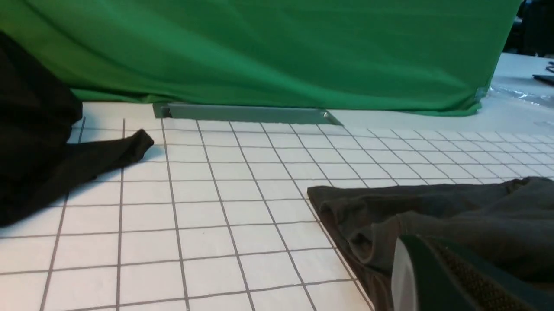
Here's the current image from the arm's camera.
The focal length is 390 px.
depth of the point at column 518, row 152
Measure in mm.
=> 693 millimetres
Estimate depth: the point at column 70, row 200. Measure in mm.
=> 363 millimetres
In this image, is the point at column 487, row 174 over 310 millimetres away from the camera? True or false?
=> true
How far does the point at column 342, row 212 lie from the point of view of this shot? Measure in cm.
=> 38.4 centimetres
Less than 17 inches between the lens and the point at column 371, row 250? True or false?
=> true
